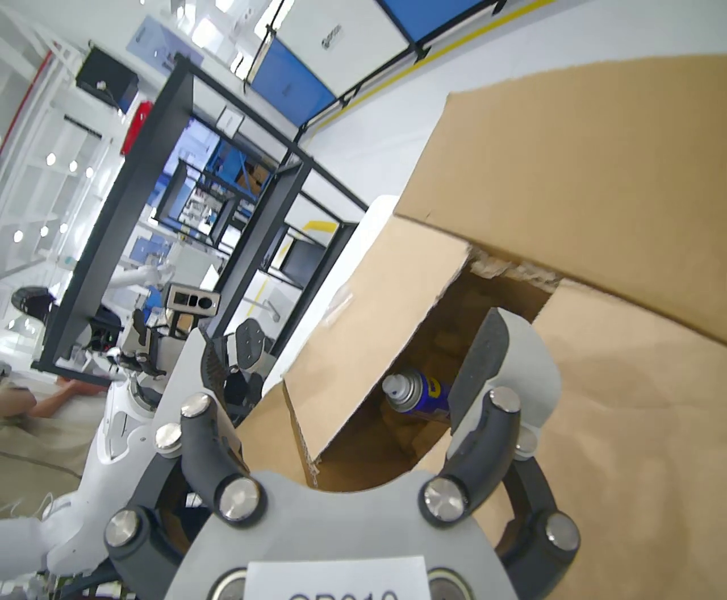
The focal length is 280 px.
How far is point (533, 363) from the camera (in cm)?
7.6
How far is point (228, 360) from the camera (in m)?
0.31
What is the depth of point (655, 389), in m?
0.10
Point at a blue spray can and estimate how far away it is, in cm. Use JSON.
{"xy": [412, 392], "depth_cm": 25.3}
